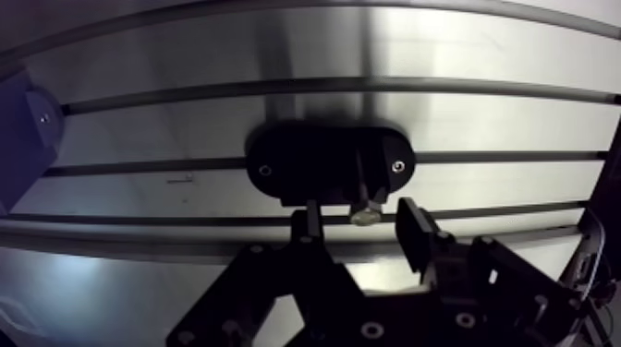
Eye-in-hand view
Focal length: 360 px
Does the gap between the lens and pixel [117, 330] exceed 18 centimetres? Yes.
Could you estimate how far pixel [548, 67] is from the camera? [centimeters] 17.7 centimetres or so.
The black oval holder @ [314, 157] is less than 41 centimetres from camera, true? Yes.
Of the two, pixel [225, 129] and pixel [44, 219], which one is farther back? Pixel [44, 219] is the more distant one.
pixel [447, 302] further than 7.1 centimetres from cam Yes.
Check whether pixel [529, 267] lies at a greater depth than pixel [346, 50]. No.
